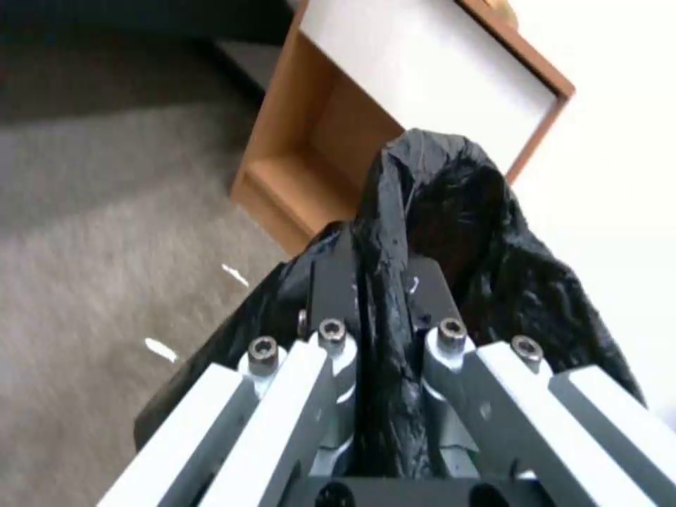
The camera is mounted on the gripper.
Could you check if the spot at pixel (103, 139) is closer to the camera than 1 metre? yes
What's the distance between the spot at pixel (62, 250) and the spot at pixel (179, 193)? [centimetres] 21.0
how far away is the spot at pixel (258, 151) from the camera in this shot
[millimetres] 676
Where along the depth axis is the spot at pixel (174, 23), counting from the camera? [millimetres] 488
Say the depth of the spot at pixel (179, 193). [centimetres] 61.3
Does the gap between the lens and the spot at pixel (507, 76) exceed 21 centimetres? yes
